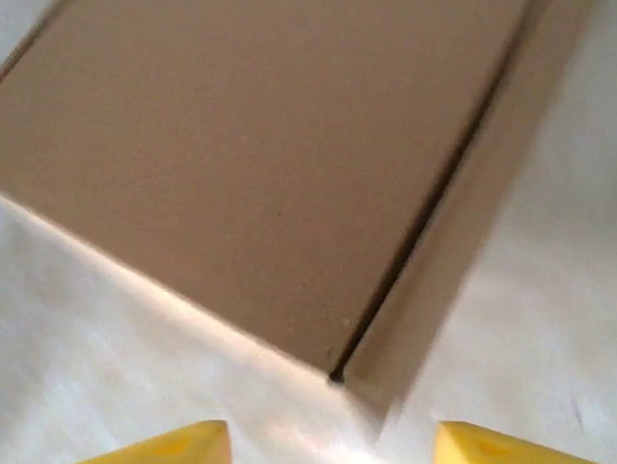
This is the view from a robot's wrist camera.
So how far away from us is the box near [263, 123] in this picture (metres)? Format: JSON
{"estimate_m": 0.12}
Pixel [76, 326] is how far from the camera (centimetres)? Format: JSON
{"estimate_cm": 29}
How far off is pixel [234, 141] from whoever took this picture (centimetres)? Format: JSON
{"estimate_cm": 12}
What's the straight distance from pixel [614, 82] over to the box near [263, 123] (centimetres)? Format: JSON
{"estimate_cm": 12}
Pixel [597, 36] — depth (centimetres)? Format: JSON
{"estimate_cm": 17}
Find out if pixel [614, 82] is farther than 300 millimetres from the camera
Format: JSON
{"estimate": false}
